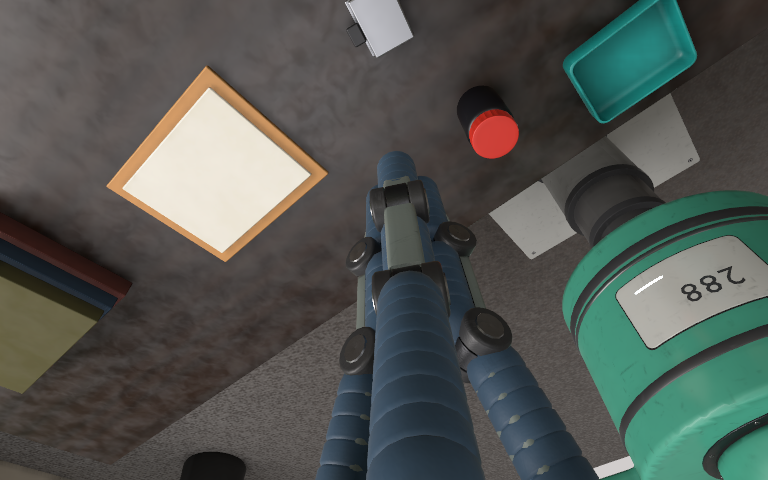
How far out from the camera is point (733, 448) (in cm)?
43.1

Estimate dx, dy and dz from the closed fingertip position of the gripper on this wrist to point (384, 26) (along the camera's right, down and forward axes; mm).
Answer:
(-7, -197, 250)

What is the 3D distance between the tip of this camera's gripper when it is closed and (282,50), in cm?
35.0

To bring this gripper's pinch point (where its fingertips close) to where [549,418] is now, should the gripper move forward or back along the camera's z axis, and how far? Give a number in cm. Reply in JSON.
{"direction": "back", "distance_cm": 7.4}

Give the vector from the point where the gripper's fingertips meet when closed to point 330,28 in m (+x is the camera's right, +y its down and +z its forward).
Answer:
(-0.063, -0.202, 0.263)

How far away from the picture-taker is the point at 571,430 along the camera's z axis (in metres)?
2.586

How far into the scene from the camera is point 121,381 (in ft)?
2.659

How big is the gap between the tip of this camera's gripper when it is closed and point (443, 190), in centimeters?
40.3

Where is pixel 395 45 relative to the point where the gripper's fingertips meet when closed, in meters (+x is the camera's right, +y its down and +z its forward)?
(0.005, -0.183, 0.262)

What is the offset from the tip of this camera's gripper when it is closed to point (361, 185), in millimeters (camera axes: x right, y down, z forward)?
(-37, -54, 383)

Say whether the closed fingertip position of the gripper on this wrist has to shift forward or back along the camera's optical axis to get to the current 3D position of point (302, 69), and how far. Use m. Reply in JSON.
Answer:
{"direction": "forward", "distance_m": 0.288}

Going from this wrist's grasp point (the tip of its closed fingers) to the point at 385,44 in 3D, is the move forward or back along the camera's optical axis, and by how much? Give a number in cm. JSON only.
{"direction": "forward", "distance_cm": 26.1}

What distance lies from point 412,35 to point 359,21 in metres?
0.055

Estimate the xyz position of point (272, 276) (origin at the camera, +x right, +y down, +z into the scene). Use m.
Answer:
(-0.173, 0.056, 0.655)

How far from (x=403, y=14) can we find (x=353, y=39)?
0.181ft

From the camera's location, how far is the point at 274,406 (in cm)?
227.6

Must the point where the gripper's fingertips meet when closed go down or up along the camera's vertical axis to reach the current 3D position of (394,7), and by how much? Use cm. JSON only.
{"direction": "up", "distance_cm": 21.0}

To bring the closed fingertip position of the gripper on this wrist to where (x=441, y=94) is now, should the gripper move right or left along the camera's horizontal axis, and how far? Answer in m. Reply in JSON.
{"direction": "right", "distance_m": 0.059}

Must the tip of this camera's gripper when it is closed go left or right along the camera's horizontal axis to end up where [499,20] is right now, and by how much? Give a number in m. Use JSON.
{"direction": "right", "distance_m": 0.113}

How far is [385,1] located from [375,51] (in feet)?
0.154
